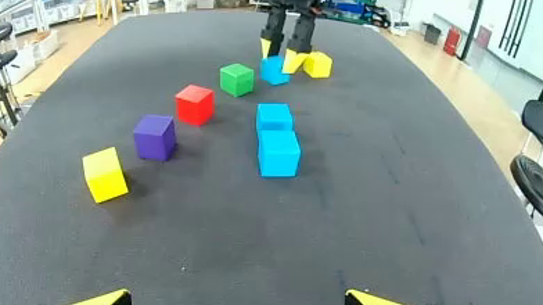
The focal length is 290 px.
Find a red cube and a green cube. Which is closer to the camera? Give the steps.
Red cube: at (194, 101), depth ≈ 28.2 cm
Green cube: at (237, 78), depth ≈ 32.9 cm
Comparison: 28.2 < 32.9
Closer: red cube
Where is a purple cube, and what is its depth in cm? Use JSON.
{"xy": [154, 132], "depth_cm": 24.4}
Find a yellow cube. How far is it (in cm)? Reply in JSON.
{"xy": [103, 168], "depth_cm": 21.2}
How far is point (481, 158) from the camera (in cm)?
30.8
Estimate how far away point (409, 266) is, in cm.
20.1
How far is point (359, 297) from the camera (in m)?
0.095
